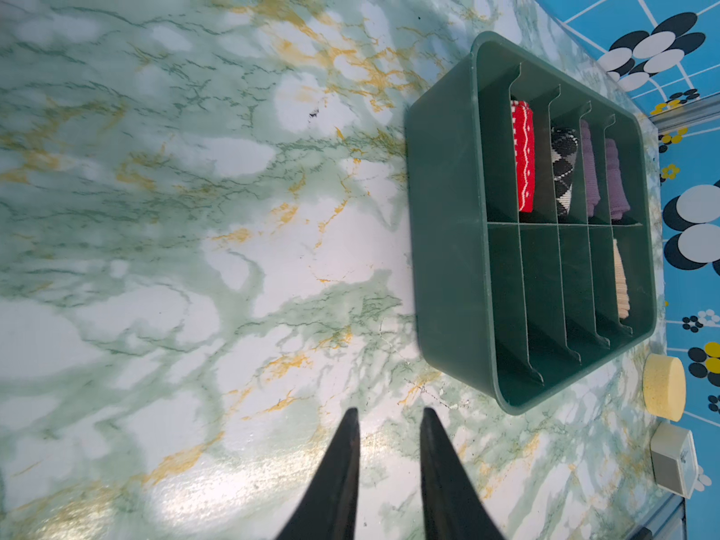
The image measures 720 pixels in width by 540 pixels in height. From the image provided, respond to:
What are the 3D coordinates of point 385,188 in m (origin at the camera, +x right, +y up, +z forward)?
(0.023, 0.064, 0.245)

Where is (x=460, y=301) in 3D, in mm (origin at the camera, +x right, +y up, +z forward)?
(69, -20, 202)

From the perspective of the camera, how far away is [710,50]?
0.447m

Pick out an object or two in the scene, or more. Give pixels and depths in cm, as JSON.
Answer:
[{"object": "tray", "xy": [447, 233], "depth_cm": 20.7}]

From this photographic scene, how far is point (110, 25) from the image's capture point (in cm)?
16.2

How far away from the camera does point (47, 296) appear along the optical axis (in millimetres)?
154

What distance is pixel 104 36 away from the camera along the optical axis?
161 mm

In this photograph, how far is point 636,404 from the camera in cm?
49.0

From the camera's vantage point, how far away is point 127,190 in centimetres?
16.7

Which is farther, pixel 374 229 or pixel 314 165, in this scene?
pixel 374 229

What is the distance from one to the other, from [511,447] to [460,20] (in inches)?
16.65

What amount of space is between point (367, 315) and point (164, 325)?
0.127 m

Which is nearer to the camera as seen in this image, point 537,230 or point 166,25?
point 166,25

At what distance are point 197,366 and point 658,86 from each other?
2.890 ft

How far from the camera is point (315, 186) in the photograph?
0.215 m

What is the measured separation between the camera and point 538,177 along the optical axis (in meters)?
0.254

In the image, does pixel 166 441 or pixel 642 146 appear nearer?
pixel 166 441

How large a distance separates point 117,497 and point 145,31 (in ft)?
0.738
